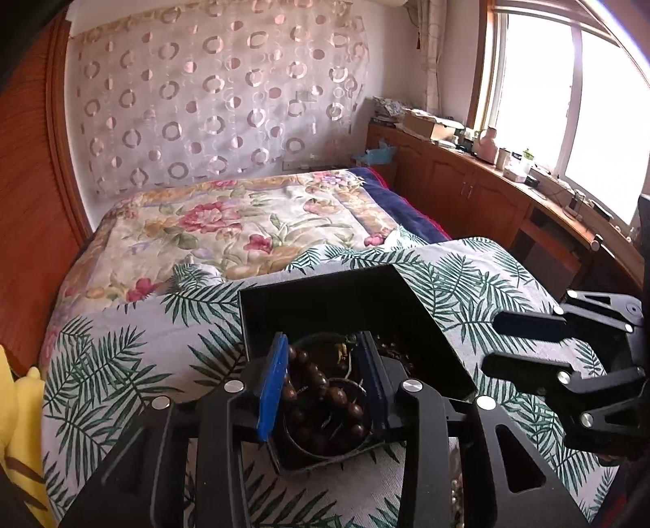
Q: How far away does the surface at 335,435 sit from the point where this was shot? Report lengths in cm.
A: 13.8
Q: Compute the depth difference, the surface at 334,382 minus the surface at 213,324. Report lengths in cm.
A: -5.7
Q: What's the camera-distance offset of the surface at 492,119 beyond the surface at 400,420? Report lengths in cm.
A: 123.4
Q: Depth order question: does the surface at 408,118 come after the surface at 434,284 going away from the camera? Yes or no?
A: Yes
